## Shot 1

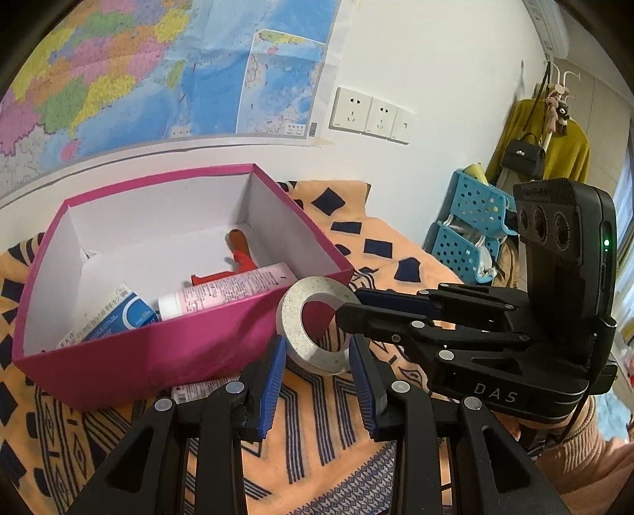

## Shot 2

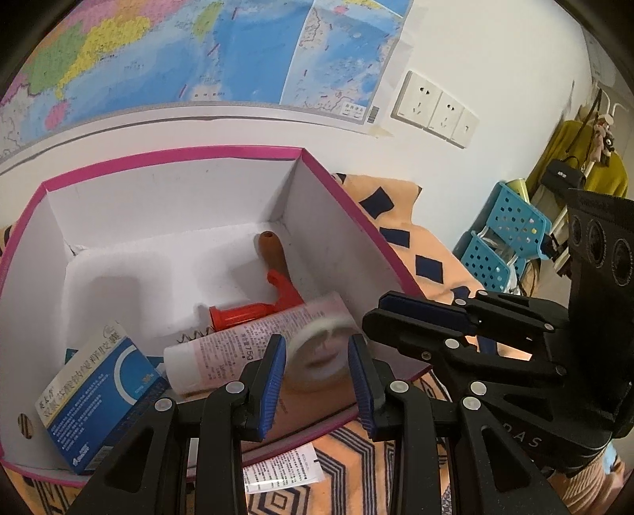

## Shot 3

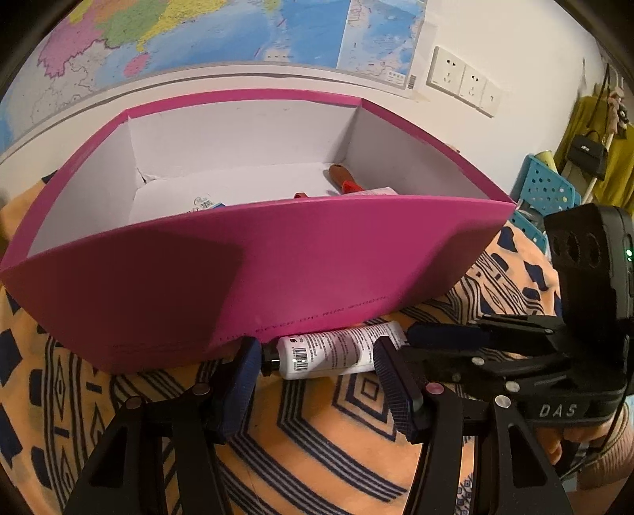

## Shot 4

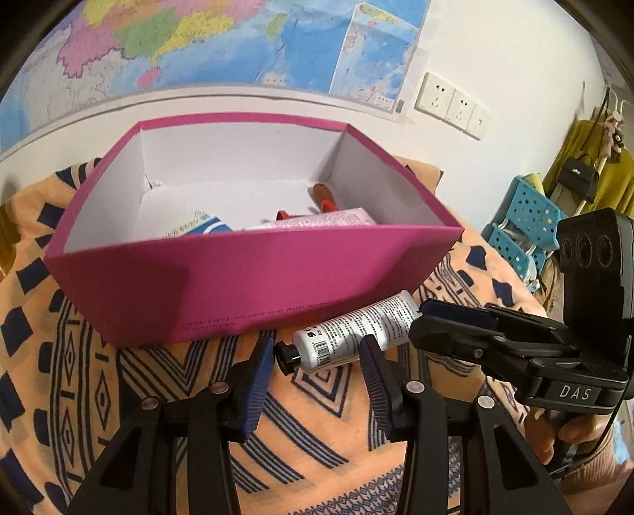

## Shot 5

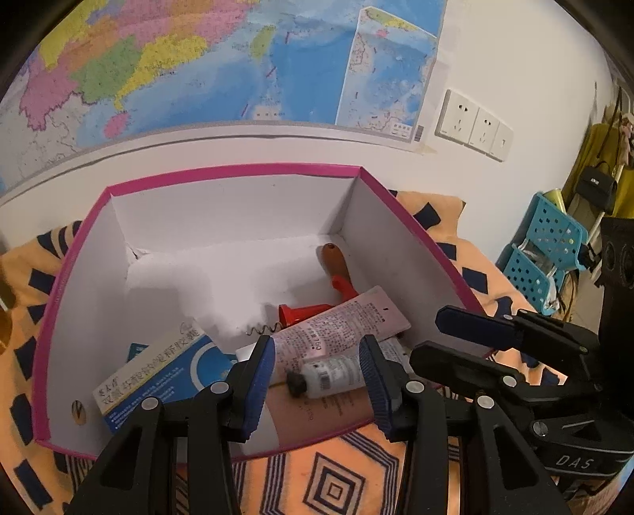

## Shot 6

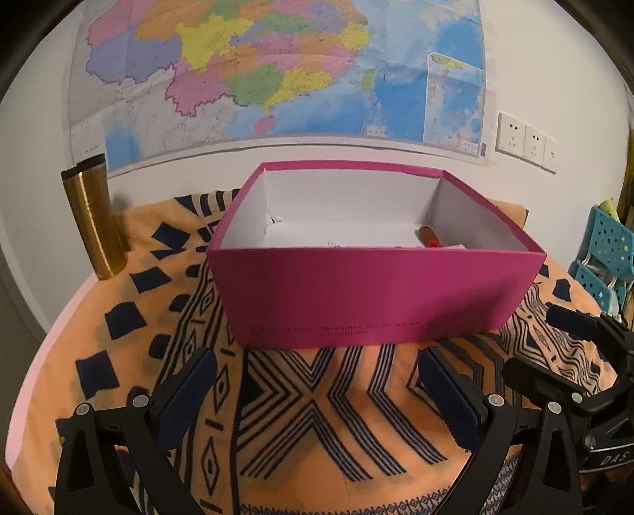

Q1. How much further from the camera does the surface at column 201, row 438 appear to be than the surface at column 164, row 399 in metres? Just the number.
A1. 0.074

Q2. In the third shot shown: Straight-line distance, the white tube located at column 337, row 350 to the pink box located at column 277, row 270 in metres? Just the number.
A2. 0.065

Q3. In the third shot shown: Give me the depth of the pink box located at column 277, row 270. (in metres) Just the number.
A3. 0.088

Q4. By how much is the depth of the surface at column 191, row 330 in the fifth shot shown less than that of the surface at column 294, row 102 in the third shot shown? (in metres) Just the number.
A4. 0.072

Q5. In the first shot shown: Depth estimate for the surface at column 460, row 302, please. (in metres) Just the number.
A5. 0.140

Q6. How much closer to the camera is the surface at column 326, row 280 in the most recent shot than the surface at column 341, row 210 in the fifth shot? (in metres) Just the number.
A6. 0.143

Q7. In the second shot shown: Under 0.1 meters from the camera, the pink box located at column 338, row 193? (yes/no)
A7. no

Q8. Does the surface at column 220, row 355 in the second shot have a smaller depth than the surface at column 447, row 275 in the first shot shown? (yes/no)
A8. yes

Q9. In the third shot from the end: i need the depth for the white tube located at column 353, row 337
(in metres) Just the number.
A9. 0.128

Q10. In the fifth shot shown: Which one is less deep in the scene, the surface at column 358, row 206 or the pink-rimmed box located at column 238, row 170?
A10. pink-rimmed box located at column 238, row 170

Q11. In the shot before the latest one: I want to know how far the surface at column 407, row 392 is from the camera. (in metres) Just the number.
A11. 0.073

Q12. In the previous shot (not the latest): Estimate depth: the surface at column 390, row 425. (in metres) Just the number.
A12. 0.066

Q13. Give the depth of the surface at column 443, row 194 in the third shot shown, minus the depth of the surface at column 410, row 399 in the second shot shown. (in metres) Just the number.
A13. 0.118

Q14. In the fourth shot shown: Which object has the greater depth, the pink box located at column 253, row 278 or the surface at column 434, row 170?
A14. surface at column 434, row 170

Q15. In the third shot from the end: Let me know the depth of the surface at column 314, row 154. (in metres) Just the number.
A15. 0.326

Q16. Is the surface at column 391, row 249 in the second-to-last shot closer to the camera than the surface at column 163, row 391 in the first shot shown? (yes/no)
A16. no

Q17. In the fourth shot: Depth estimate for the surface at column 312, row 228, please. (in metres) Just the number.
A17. 0.119

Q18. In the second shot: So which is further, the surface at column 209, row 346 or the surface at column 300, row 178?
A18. surface at column 300, row 178

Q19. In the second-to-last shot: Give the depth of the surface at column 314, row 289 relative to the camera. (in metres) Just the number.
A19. 0.264

